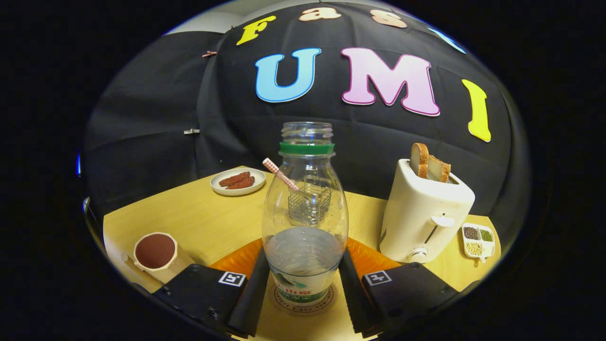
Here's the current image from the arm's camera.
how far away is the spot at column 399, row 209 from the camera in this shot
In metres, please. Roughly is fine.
0.19
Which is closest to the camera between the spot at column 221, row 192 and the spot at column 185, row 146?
spot at column 221, row 192
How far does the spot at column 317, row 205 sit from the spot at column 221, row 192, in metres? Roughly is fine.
0.45
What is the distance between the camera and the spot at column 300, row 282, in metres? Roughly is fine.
0.09
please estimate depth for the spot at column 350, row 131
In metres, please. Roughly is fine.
0.47
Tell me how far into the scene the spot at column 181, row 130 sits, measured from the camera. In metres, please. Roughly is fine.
0.66
